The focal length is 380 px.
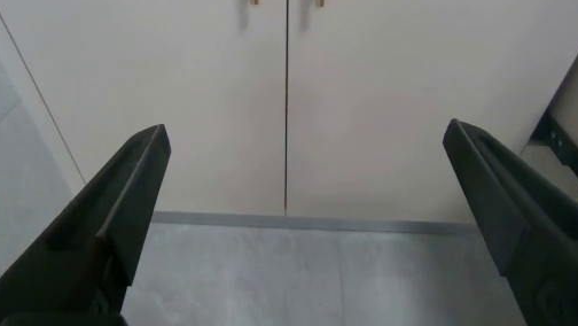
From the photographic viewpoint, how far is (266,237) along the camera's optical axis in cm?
82.9

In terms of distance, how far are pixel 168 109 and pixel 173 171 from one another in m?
0.138

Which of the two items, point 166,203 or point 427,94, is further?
point 166,203

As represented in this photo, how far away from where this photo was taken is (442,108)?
546 millimetres

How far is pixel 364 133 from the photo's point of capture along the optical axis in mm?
587

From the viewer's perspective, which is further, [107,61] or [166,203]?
[166,203]

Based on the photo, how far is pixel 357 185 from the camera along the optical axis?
0.670 metres

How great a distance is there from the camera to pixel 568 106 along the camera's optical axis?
517 mm

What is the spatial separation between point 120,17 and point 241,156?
0.276 metres

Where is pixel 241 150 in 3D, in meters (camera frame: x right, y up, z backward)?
(-0.081, 0.020, -0.621)

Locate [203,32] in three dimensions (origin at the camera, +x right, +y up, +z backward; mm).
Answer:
(-112, 170, -477)

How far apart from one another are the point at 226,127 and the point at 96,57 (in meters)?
0.209

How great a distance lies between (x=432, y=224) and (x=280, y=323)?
0.386m

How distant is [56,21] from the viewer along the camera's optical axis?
1.544 ft

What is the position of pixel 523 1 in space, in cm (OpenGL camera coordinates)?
(27.7, 19.1, -43.5)

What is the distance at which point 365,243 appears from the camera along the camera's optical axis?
0.815m

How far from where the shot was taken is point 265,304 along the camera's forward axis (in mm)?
724

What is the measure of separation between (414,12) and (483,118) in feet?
0.692

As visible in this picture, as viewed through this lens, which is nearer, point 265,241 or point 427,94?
point 427,94

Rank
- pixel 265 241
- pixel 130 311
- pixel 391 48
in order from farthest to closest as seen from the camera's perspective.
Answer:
pixel 265 241
pixel 130 311
pixel 391 48

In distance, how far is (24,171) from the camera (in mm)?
579

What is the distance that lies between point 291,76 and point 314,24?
81 mm

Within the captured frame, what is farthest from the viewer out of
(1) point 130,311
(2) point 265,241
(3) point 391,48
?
(2) point 265,241
